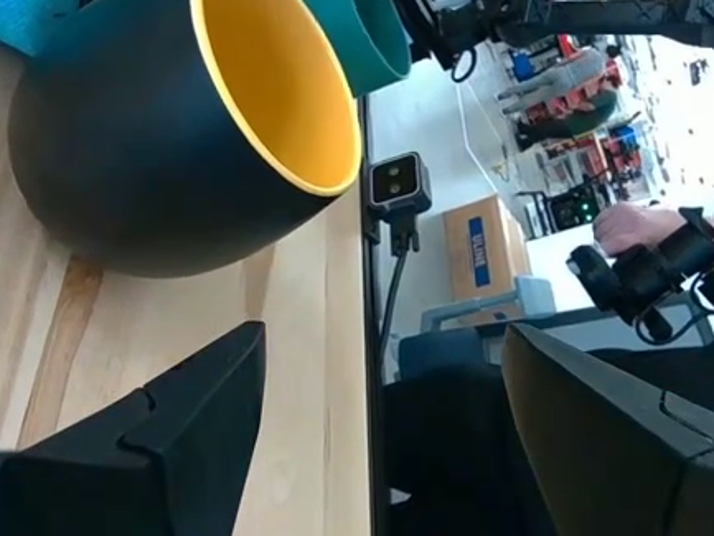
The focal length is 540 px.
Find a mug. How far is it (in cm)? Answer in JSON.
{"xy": [187, 137], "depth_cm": 15.4}
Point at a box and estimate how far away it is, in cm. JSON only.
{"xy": [483, 230], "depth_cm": 321.5}
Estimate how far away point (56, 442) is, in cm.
6.2
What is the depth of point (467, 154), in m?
4.255
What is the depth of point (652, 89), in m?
4.116
